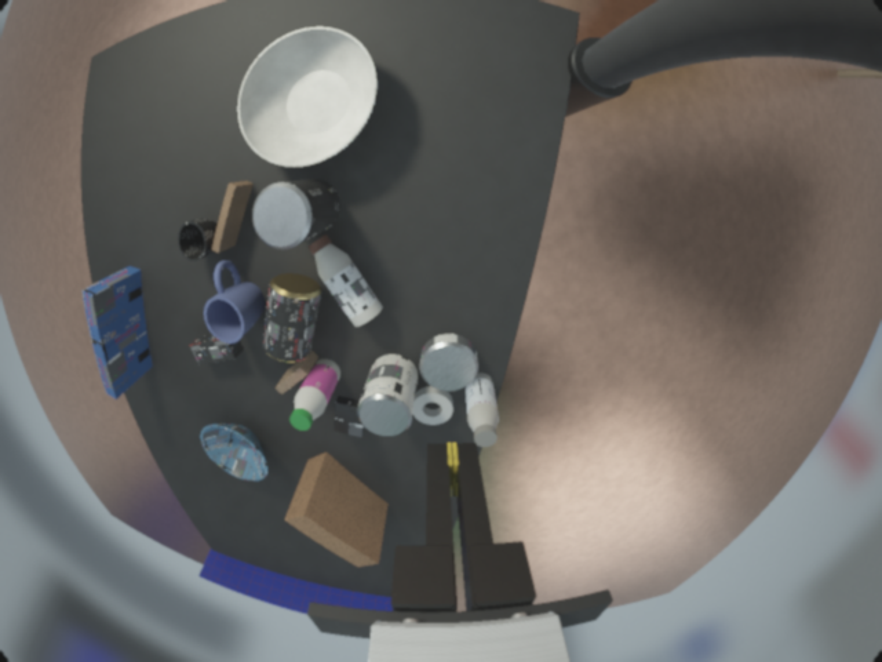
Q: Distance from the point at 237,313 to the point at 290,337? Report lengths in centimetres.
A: 13.7
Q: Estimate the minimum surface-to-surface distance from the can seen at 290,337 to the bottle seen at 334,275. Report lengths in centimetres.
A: 1.1
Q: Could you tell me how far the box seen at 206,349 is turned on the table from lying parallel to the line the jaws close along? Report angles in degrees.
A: 11
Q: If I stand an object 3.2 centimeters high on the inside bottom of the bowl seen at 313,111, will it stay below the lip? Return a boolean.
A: True
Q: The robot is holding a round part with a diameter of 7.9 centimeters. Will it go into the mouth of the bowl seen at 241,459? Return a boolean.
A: True
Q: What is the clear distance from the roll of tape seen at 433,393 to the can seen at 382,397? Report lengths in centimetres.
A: 1.3
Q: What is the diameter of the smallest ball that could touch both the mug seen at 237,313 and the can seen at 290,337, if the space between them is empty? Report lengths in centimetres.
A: 1.9
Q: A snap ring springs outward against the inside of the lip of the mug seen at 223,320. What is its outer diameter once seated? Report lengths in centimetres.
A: 6.4
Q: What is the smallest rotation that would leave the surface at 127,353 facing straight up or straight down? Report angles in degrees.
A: 90
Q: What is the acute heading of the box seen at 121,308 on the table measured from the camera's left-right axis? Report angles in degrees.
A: 73
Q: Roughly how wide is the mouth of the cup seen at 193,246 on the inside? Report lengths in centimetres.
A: 5.4
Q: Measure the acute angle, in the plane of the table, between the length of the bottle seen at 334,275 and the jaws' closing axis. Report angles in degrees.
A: 59
